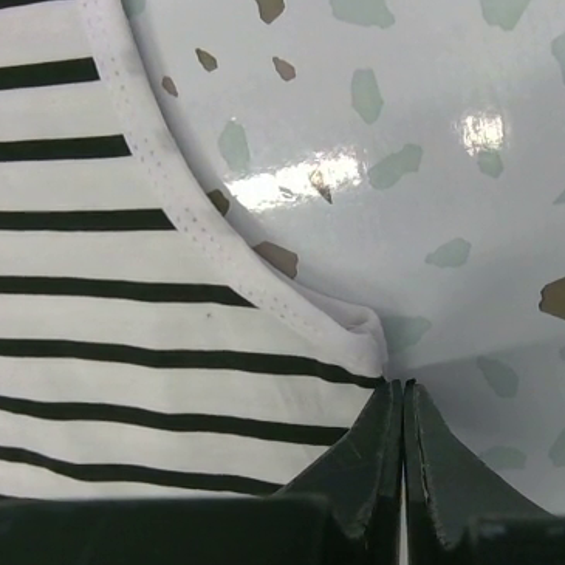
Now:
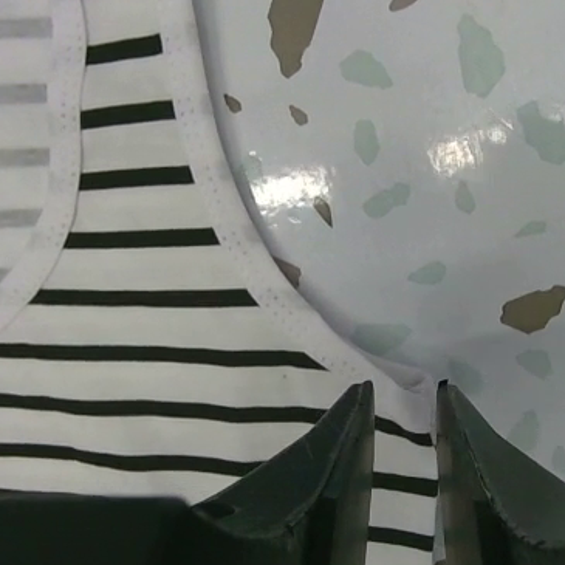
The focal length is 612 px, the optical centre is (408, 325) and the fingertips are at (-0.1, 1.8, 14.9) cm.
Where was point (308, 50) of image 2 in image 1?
out of view
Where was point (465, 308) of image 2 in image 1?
[495, 295]
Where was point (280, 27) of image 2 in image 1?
out of view
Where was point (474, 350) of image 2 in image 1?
[508, 345]
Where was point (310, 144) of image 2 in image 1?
[300, 103]
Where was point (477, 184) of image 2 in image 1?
[505, 141]
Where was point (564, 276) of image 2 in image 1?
out of view
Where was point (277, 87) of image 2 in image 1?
[257, 35]
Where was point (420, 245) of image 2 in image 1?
[437, 219]
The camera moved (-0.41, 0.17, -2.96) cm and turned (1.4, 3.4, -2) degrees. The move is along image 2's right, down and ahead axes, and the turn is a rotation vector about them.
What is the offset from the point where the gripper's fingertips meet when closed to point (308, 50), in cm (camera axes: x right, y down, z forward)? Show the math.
In image 1: out of view, so can't triangulate
Estimated depth ~ 16.2 cm
Right of the camera = (x - centre x) * depth / focal length = (308 - 408) * 16.2 / 612 = -2.6 cm
Down from the camera = (y - centre y) * depth / focal length = (50 - 325) * 16.2 / 612 = -7.3 cm
Offset = (right, down, depth) - fingertips = (-2.6, -7.3, 16.2) - (-0.1, 1.8, 14.9) = (-2.5, -9.1, 1.3) cm
Between the fingers? no
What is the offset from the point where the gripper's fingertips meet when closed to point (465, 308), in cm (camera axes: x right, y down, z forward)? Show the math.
In image 1: (495, 295)
Lens distortion: small
Without the rotation = (495, 295) rotated by (-1.4, -3.4, 2) degrees = (459, 313)
Disparity in x = 459 - 465 = -6 px, too small to triangulate
Estimated depth ~ 17.1 cm
Right of the camera = (x - centre x) * depth / focal length = (465 - 408) * 17.1 / 612 = 1.6 cm
Down from the camera = (y - centre y) * depth / focal length = (308 - 325) * 17.1 / 612 = -0.5 cm
Offset = (right, down, depth) - fingertips = (1.6, -0.5, 17.1) - (-0.1, 1.8, 14.9) = (1.7, -2.3, 2.2) cm
Between the fingers? no
